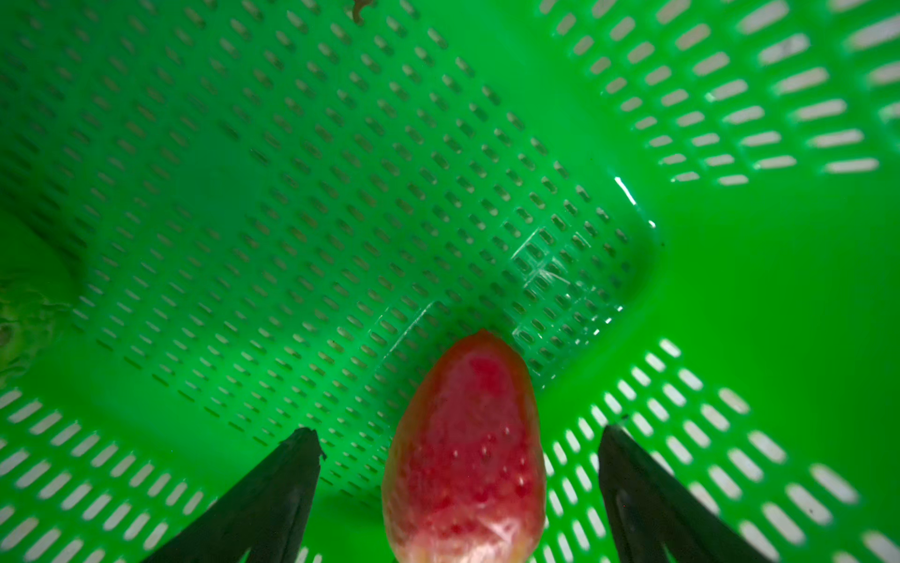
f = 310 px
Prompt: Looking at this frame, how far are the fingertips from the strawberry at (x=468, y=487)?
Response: Measured at the fingertips, my distance to the strawberry is 1.7 cm.

